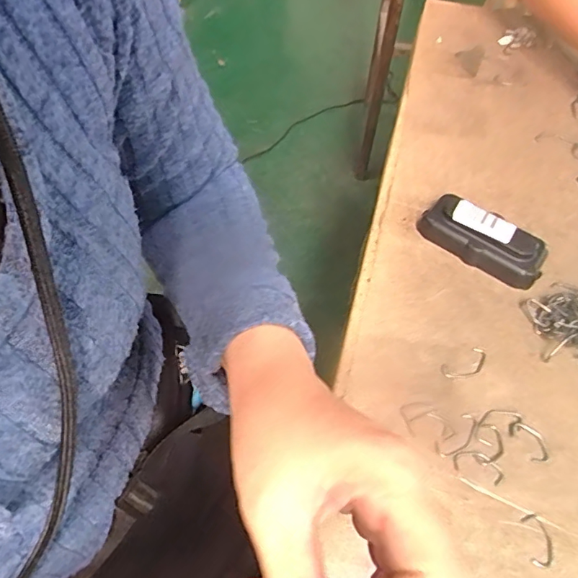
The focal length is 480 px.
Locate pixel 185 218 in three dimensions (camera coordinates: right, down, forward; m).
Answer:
(-0.064, -0.044, 0.299)

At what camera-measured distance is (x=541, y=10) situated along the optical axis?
0.63 m

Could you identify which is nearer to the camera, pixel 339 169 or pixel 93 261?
pixel 93 261

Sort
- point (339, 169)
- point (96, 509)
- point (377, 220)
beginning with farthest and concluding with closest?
point (339, 169) > point (377, 220) > point (96, 509)

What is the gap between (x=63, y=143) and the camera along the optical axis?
0.549 feet

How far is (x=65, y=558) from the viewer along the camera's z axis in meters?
0.26

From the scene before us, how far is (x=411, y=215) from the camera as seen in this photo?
1.504 feet

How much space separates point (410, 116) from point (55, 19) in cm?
45.5

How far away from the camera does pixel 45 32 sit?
156mm

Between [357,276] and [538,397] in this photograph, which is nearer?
[538,397]

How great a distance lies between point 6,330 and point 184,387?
23.1 centimetres

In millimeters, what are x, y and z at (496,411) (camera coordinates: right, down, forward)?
(154, 91, 357)

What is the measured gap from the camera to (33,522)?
0.808ft

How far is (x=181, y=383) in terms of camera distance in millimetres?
375

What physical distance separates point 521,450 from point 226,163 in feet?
0.95

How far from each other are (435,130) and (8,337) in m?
0.49

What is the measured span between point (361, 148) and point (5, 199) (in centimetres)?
147.7

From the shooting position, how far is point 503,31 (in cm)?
62.9

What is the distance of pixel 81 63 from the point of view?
0.555ft

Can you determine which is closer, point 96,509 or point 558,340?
point 96,509

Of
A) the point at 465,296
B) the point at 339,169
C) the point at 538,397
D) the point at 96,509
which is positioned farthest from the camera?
the point at 339,169

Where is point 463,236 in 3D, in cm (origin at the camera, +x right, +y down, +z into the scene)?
(15.3, -4.6, 42.3)

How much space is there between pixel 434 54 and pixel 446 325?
0.39 meters
